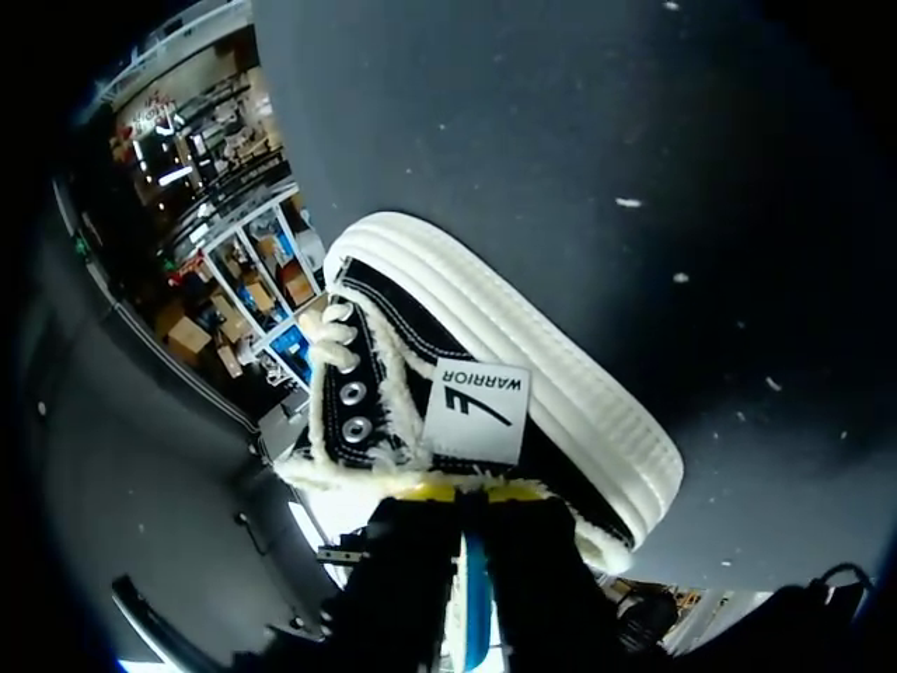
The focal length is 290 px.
Query: Hey, can you tell me if the white rectangular label is wider than 7 cm? Format: JSON
Result: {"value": false}
Query: Please state how far the white rectangular label at (474,421) has to travel left/right, up/down and forward/back, in directions relative to the camera, to get to the shoe at (415,300). (Unit: cm) Positive means right and down and forward. Format: JSON
Result: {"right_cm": -2.5, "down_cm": -4.8, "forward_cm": 2.4}
